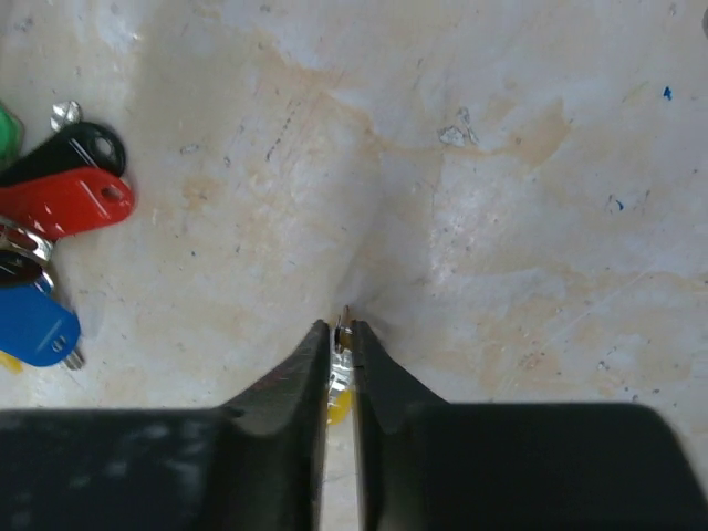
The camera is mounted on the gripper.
**Question:** Camera-to-surface at column 0, row 276 range?
A. 26cm
B. 14cm
**Answer:** B

**Question:** How far is the surface at column 480, row 221 from me, looking through this camera?
A. 14cm
B. 25cm
C. 45cm
**Answer:** A

**Question:** Determine whether the surface at column 284, row 103 is located at a distance greater than 7cm from the camera.
A. No
B. Yes
**Answer:** B

